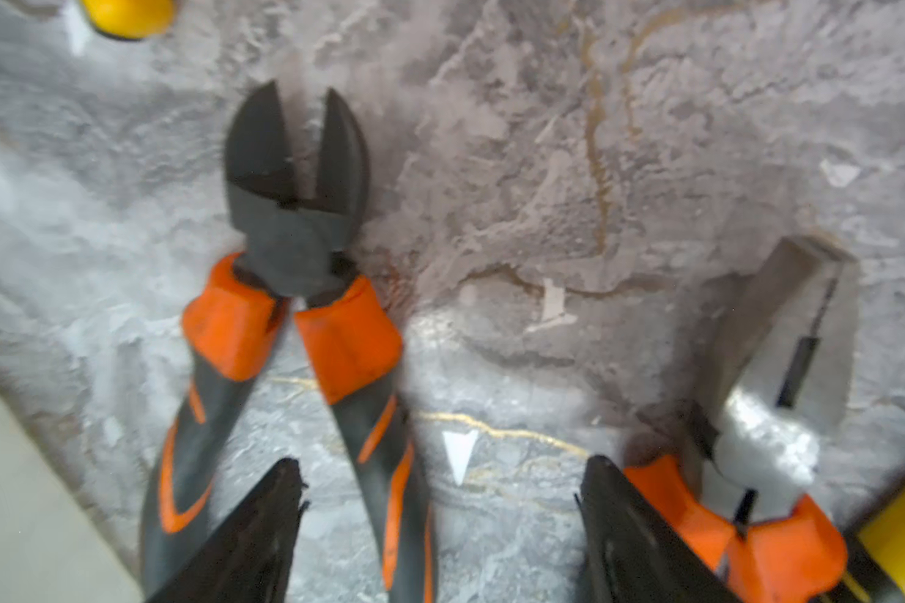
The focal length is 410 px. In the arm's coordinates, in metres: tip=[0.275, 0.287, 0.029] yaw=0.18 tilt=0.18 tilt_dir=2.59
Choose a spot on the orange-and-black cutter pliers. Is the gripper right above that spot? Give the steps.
Orange-and-black cutter pliers: pixel (299, 233)
Going straight down, the gripper lands at: (458, 426)
Error right in the picture ≈ -0.031 m
Error up in the picture ≈ 0.053 m
Picture right, in the arm's axes = (cos(yaw), sin(yaw)) = (cos(0.18), sin(0.18)) = (0.984, 0.179)
Picture up, in the arm's axes = (-sin(yaw), cos(yaw)) = (-0.179, 0.984)
Move = error right · picture right + error up · picture up = -0.031 · (0.984, 0.179) + 0.053 · (-0.179, 0.984) = (-0.040, 0.047) m
Target = tip + move = (0.275, 0.287) + (-0.040, 0.047) = (0.235, 0.334) m
Distance to move = √((-0.040)² + 0.047²) = 0.062 m
Lined up (within 0.02 m)? 0.062 ≥ 0.02, so no
